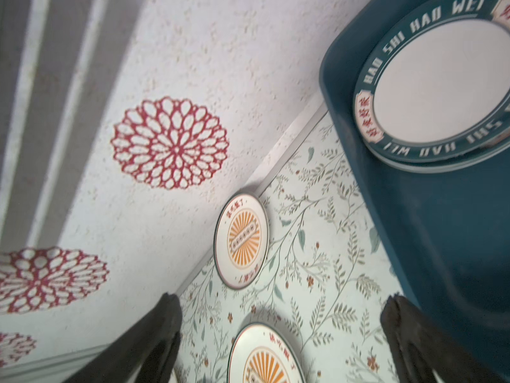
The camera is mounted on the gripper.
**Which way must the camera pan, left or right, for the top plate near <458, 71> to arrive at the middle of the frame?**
Right

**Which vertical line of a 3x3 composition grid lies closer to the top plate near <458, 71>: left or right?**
Right

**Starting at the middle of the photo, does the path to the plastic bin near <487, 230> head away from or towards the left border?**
Away from

